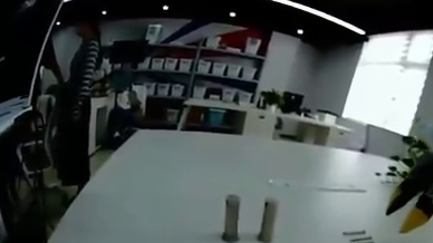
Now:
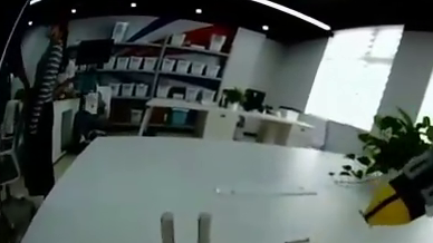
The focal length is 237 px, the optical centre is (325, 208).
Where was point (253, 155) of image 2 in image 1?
[301, 152]
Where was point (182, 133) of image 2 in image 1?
[221, 132]
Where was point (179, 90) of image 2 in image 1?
[215, 91]
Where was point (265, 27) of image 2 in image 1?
[299, 31]
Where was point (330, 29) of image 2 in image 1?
[365, 34]
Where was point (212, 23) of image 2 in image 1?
[247, 27]
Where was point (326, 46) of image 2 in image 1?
[361, 50]
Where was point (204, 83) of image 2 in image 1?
[241, 84]
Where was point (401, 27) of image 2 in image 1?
out of view
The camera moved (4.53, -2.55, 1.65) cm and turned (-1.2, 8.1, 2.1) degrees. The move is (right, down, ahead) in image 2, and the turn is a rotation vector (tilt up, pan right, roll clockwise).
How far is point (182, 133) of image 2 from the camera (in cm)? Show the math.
Match in image 1: (221, 132)
Lens distortion: too large to triangulate
Estimated depth ≈ 399.9 cm
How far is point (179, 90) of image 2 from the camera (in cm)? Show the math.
Match in image 1: (215, 91)
Lens distortion: too large to triangulate
Estimated depth ≈ 378.9 cm
